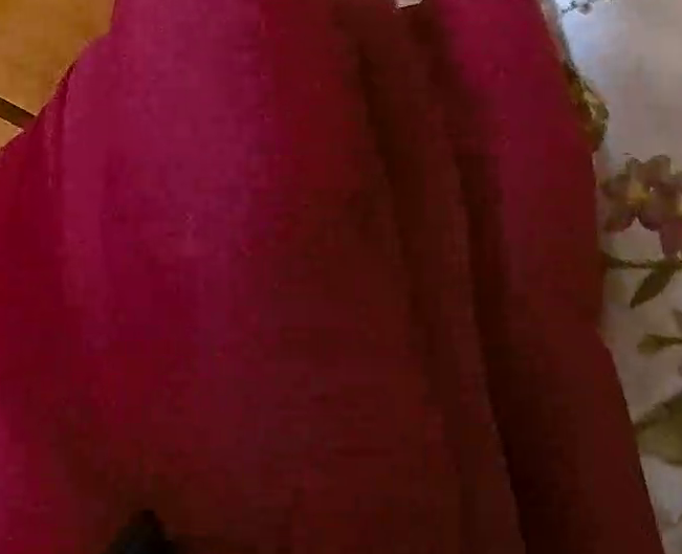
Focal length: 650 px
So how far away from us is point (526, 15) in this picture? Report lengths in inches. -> approx. 5.7 inches
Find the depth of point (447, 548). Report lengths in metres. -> approx. 0.097 metres
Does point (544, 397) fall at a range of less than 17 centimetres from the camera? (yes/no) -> yes
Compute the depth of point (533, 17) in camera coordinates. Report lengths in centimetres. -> approx. 14.5 centimetres
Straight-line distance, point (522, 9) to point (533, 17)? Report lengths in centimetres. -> approx. 0.4 centimetres
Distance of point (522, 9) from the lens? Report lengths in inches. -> approx. 5.7 inches
